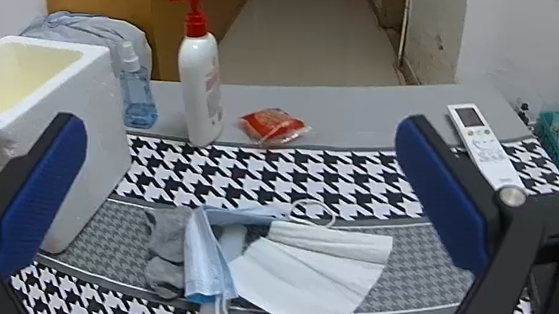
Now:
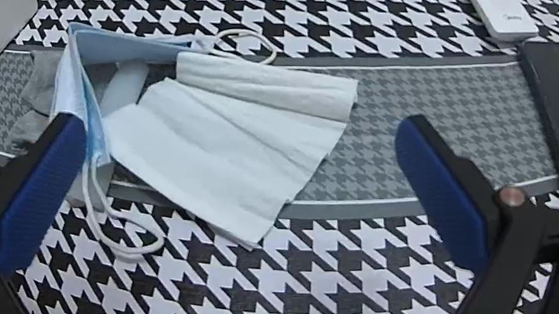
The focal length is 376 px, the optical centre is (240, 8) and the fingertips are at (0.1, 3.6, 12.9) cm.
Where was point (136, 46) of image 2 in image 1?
[237, 216]
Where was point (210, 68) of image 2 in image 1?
[293, 231]
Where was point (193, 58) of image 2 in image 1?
[281, 225]
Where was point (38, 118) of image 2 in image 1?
[164, 264]
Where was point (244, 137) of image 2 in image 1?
[319, 276]
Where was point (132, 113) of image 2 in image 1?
[241, 262]
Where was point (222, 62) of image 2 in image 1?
[302, 228]
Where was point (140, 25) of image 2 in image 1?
[228, 190]
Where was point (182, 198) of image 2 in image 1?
out of view
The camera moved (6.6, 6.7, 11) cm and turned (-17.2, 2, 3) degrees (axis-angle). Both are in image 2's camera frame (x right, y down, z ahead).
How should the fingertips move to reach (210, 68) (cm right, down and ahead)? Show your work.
Match in image 1: (293, 231)
Lens distortion: too large to triangulate
Depth ≈ 23.9 cm
Right of the camera = (x - centre x) × depth / focal length = (210 - 240) × 23.9 / 376 = -1.9 cm
Down from the camera = (y - centre y) × depth / focal length = (68 - 8) × 23.9 / 376 = 3.8 cm
From the fingertips = (right, down, depth) - fingertips = (-1.9, 3.8, 23.9) - (0.1, 3.6, 12.9) = (-2.0, 0.2, 11.0) cm
Between the fingers? no
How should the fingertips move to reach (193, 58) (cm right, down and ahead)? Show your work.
Match in image 1: (281, 225)
Lens distortion: too large to triangulate
Depth ≈ 24.2 cm
Right of the camera = (x - centre x) × depth / focal length = (193 - 240) × 24.2 / 376 = -3.0 cm
Down from the camera = (y - centre y) × depth / focal length = (58 - 8) × 24.2 / 376 = 3.2 cm
From the fingertips = (right, down, depth) - fingertips = (-3.0, 3.2, 24.2) - (0.1, 3.6, 12.9) = (-3.1, -0.4, 11.3) cm
Between the fingers? no
